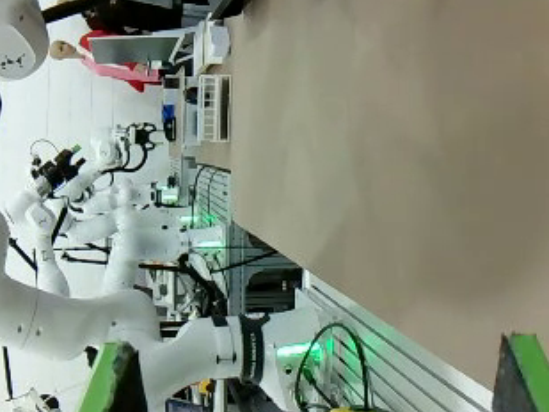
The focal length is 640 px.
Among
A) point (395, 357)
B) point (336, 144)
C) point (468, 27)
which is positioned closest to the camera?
point (468, 27)

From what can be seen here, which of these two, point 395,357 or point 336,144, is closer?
point 336,144

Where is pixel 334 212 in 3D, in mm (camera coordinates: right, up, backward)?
(65, -7, -687)

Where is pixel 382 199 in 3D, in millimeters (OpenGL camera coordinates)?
(95, 5, -558)

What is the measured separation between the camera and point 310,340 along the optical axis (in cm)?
111.9

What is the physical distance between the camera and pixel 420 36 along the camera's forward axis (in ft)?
1.576

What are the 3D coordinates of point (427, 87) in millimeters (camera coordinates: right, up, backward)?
(116, 89, -473)

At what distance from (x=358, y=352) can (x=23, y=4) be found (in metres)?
0.688

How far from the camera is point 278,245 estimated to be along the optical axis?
36.23 inches

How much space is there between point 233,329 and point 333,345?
0.175m

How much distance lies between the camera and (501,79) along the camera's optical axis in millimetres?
372

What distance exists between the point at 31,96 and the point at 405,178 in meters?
4.975

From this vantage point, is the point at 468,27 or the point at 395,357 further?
the point at 395,357

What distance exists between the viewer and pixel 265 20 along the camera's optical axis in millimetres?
1009

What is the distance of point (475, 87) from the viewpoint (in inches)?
15.90

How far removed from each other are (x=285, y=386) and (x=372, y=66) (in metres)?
0.692

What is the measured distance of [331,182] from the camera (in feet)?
2.283

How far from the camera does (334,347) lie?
1071mm

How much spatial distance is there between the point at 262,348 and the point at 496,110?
805 millimetres

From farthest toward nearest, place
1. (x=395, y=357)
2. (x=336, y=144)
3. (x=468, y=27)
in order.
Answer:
(x=395, y=357), (x=336, y=144), (x=468, y=27)

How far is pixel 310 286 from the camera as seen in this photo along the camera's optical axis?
4.070ft

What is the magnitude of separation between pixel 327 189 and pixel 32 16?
37.2 centimetres
